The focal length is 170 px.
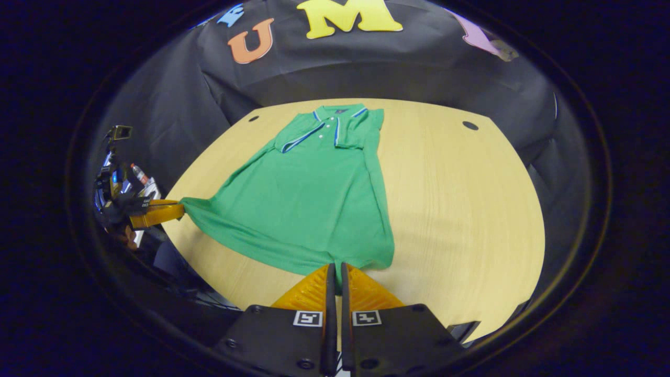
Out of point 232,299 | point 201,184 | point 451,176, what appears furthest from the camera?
point 201,184

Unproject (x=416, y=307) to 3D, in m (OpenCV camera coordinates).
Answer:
(0.042, 0.068, 0.061)

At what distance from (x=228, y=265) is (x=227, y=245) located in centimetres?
4.1

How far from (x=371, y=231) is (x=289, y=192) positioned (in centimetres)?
16.5

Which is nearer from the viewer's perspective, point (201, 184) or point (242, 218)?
point (242, 218)

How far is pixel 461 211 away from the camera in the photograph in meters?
0.22

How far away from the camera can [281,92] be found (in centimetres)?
61.8

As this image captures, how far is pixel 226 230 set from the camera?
9.83 inches

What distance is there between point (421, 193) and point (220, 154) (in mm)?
623

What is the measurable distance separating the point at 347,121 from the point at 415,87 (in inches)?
12.92

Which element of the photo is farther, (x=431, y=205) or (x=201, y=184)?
(x=201, y=184)

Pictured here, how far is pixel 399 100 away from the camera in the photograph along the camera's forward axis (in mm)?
504

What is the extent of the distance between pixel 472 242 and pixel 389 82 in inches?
23.72

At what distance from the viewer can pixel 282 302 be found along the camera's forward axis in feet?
0.25

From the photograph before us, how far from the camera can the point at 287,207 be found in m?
0.28

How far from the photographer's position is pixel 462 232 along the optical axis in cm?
19.6

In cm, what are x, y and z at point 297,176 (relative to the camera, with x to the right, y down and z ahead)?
(-7.7, -3.8, 32.5)

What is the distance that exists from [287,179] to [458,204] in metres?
0.32

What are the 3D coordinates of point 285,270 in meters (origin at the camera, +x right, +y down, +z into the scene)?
(-0.073, 0.127, 0.211)

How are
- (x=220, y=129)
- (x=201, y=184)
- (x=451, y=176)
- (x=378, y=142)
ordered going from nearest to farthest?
(x=451, y=176) < (x=378, y=142) < (x=201, y=184) < (x=220, y=129)

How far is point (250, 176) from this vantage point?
35.3cm

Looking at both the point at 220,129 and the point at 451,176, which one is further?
the point at 220,129

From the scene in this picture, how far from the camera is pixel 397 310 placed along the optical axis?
6.1cm
